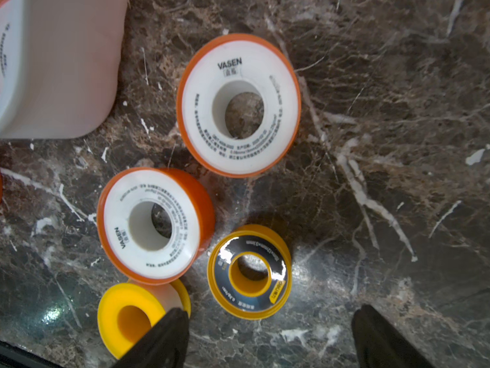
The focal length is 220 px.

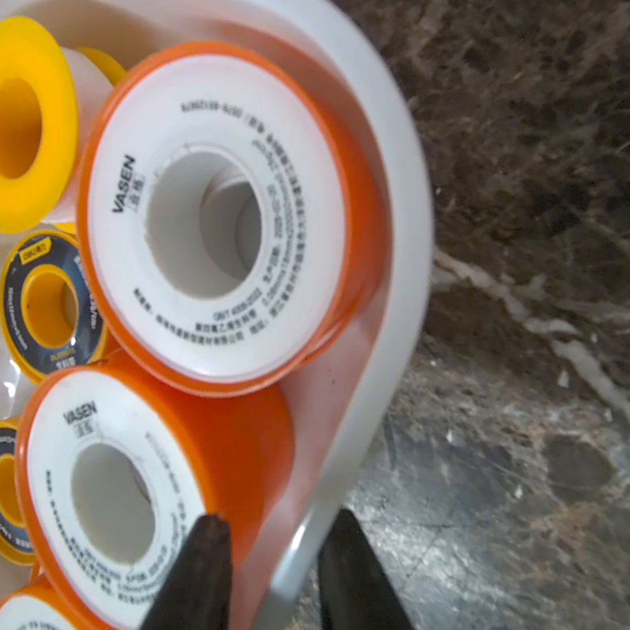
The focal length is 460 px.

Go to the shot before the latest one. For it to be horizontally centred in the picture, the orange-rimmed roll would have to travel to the right.
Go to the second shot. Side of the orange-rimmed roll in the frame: left.
